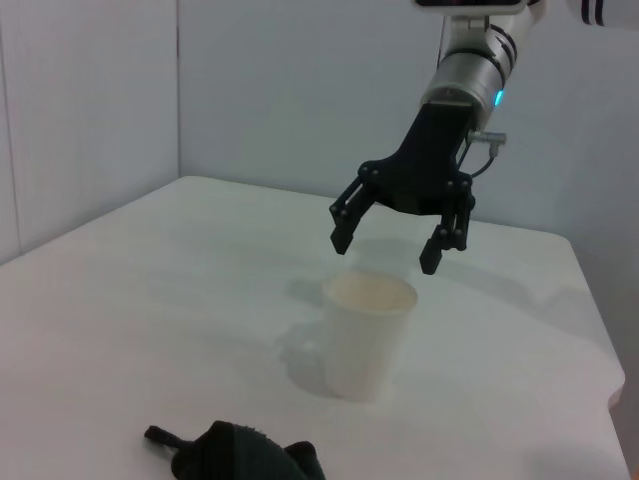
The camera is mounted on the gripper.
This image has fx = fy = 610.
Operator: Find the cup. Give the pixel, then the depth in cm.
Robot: x=366, y=335, 42.7 centimetres
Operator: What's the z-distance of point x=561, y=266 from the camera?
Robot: roughly 76.8 centimetres
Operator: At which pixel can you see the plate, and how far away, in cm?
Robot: not found
